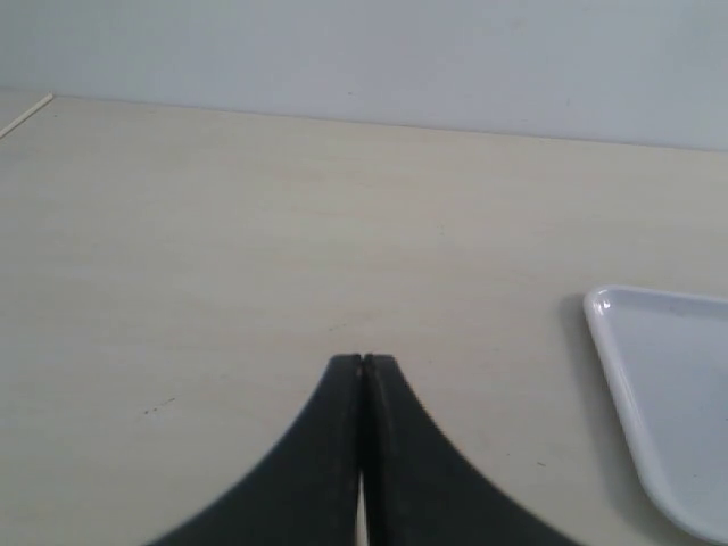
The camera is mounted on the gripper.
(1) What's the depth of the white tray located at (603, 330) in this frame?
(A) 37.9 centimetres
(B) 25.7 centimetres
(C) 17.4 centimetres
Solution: (A) 37.9 centimetres
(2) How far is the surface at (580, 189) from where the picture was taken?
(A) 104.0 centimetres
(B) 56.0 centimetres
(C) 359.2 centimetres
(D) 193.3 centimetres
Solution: (B) 56.0 centimetres
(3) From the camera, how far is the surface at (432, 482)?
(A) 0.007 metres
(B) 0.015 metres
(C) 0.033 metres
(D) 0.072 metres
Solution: (D) 0.072 metres
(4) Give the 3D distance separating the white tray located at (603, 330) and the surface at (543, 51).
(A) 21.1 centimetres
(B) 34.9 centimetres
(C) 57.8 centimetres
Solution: (B) 34.9 centimetres
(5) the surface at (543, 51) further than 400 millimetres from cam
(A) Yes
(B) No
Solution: (A) Yes
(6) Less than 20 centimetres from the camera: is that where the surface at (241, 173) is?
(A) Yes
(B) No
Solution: (B) No
